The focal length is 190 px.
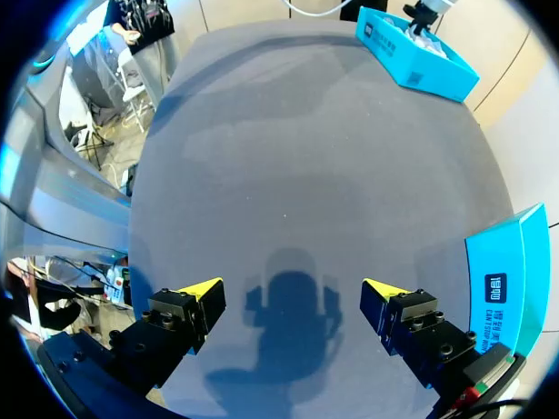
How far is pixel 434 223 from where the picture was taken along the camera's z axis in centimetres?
25.2

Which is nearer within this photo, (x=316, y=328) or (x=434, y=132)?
(x=316, y=328)

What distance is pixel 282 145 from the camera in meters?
0.31

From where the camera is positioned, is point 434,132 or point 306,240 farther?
point 434,132

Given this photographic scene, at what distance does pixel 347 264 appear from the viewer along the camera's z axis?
249 mm

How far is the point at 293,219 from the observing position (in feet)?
0.90

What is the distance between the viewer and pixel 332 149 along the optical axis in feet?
0.99

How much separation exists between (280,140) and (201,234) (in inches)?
7.94

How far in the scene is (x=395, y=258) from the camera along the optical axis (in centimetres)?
24.4

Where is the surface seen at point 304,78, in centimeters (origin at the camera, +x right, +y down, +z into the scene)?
(5.1, -30.5, 36.7)

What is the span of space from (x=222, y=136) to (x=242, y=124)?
1.76 inches

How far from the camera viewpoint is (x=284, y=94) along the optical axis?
352 mm

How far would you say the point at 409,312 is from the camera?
2.24 inches

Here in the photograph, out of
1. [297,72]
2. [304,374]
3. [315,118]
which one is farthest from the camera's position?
[297,72]

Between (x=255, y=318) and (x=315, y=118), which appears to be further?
(x=315, y=118)

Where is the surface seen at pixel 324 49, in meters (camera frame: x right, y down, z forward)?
(0.125, -0.485, 0.415)

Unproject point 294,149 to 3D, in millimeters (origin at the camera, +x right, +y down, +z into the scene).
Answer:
(25, -100, 308)

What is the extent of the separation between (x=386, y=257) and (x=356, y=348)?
14.7cm

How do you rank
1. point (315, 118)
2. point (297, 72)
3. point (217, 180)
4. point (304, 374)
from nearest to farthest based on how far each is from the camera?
point (304, 374), point (217, 180), point (315, 118), point (297, 72)

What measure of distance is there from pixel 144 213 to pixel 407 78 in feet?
2.22

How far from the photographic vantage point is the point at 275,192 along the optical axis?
0.944ft

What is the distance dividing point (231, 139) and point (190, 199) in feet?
0.42

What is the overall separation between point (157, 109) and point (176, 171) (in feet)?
0.81
